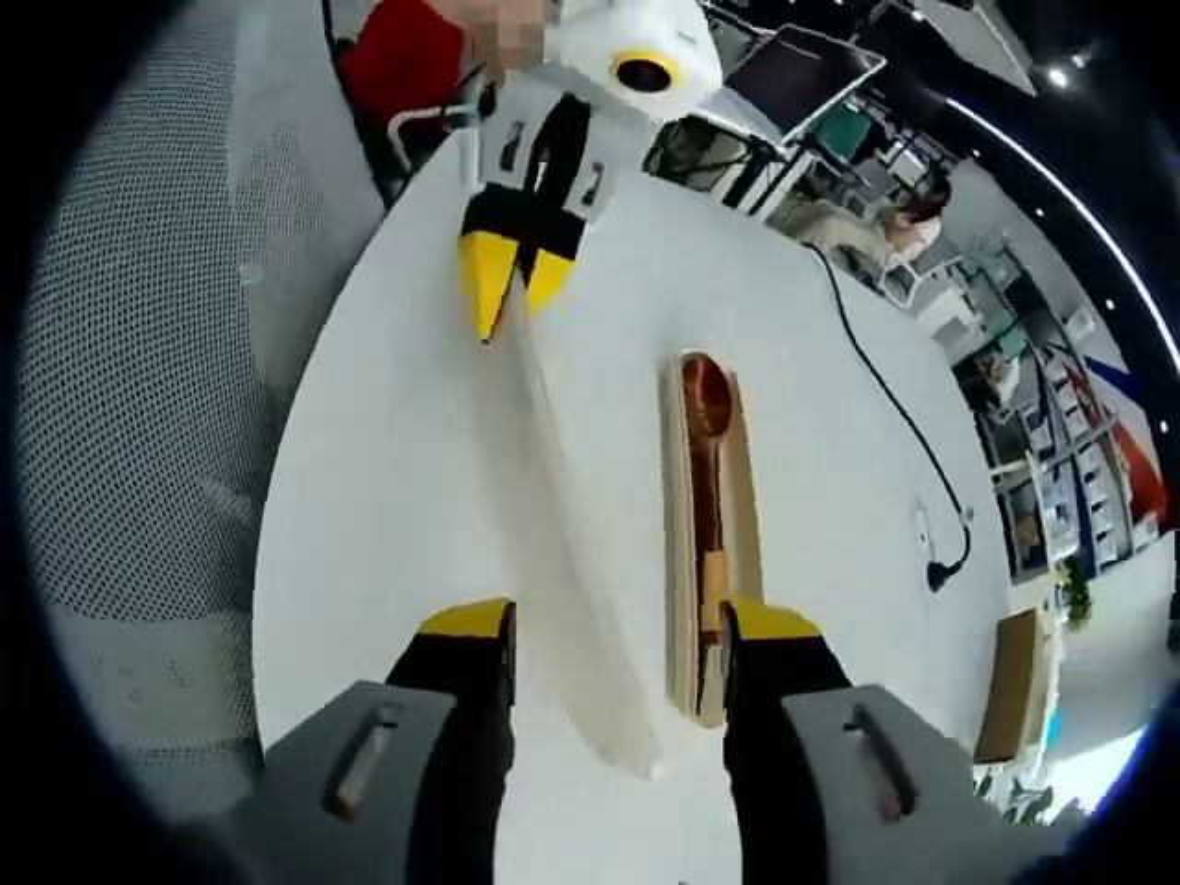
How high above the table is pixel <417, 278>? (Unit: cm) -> ~0.0 cm
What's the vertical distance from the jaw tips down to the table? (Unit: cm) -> ~7.2 cm
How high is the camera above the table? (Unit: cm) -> ~19.7 cm
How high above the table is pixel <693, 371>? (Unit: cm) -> ~2.6 cm
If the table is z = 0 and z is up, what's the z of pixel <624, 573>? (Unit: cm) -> ~0.0 cm
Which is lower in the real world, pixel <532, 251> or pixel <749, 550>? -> pixel <749, 550>
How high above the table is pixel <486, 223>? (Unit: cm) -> ~10.1 cm
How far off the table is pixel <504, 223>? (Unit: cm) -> ~10.1 cm
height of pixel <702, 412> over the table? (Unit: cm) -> ~2.2 cm
